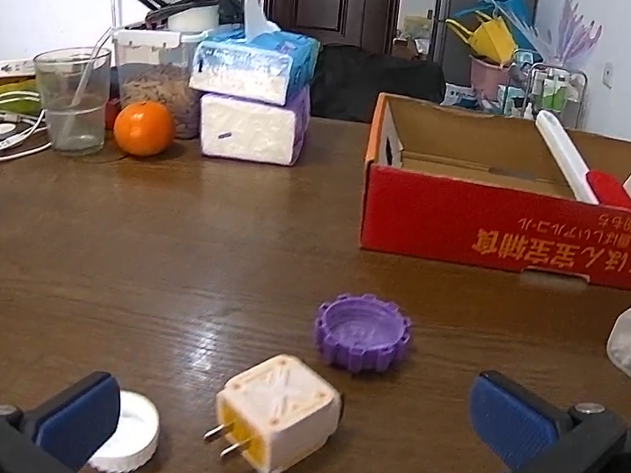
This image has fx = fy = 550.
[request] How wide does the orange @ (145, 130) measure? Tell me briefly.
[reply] The width of the orange @ (145, 130) is 64 mm.
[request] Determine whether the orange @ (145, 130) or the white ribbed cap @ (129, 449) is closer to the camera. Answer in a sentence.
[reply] Comparing the orange @ (145, 130) with the white ribbed cap @ (129, 449), the nearer to the camera is the white ribbed cap.
